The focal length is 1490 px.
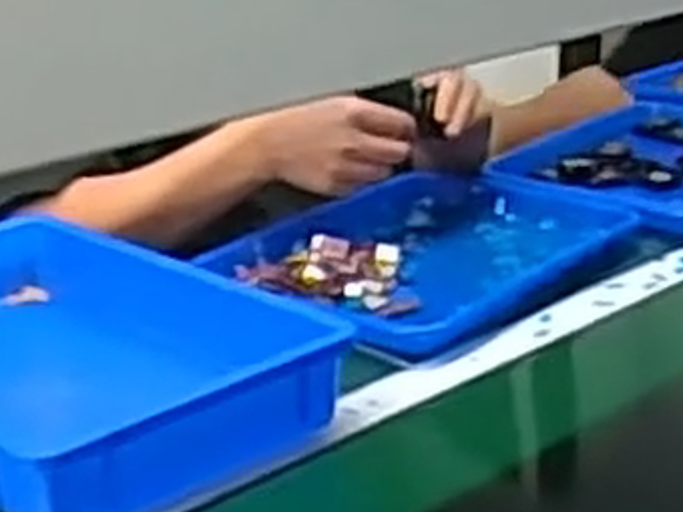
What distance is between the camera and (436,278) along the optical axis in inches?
47.56

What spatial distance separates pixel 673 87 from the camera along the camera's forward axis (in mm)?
1618

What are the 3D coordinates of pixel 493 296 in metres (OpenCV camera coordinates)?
(0.114, 0.030, 1.117)

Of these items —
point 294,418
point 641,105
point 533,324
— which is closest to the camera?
point 294,418

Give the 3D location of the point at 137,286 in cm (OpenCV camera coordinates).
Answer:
(-15.4, 2.3, 114.1)

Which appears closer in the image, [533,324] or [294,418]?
[294,418]

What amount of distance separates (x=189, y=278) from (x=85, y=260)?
101mm

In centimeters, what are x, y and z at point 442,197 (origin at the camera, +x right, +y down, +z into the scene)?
(9.5, -5.4, 138.6)

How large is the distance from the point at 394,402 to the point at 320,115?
0.27m

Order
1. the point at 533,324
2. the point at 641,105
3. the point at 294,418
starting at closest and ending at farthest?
1. the point at 294,418
2. the point at 533,324
3. the point at 641,105

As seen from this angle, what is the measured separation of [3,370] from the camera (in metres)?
1.18

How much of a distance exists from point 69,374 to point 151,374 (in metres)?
0.07

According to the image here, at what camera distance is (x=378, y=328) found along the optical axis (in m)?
1.05

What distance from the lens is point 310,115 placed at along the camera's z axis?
1.15 m

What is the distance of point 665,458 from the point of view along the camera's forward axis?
214.5 cm

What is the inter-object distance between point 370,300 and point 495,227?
0.19m

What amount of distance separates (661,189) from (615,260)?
17.9 cm

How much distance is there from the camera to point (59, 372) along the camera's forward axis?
1173mm

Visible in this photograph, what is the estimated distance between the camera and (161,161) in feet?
3.97

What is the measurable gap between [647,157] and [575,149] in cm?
7.3

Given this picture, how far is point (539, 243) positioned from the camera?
4.112 feet

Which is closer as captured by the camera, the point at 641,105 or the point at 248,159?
the point at 248,159

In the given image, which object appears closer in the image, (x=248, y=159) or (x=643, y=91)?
(x=248, y=159)
